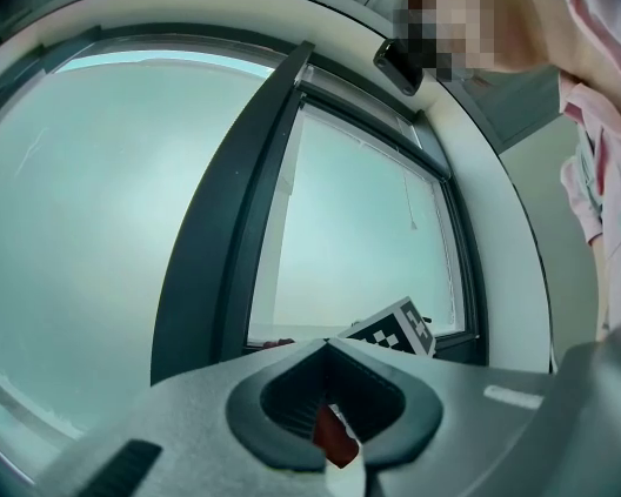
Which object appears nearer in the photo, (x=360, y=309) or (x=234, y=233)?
(x=234, y=233)

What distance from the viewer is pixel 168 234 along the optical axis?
0.297 meters

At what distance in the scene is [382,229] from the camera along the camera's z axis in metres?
0.543

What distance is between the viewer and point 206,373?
0.063 m

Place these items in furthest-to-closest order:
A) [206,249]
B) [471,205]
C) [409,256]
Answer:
[471,205] > [409,256] > [206,249]

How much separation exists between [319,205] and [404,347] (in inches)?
15.90

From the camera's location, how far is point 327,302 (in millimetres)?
397

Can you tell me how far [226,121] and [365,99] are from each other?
3.261 ft

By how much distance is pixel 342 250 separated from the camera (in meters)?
0.457

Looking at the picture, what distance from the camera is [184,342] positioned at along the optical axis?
0.601ft

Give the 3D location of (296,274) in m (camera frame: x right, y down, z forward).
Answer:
(-0.030, 0.058, 0.393)

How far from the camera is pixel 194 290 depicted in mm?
209

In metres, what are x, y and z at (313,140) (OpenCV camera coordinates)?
(0.007, -0.366, 0.552)

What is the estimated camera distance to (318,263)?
42.0 cm

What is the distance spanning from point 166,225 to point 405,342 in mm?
424

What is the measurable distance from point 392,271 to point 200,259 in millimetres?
490

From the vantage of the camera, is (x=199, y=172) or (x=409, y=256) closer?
(x=199, y=172)

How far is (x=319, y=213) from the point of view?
0.467m

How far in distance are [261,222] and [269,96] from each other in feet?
1.196

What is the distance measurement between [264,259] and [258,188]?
5.71 inches

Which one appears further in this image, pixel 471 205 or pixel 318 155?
pixel 471 205

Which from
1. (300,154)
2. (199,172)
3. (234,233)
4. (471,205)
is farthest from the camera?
(471,205)

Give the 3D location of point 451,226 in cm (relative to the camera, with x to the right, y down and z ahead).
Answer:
(64.8, -10.9, 68.7)
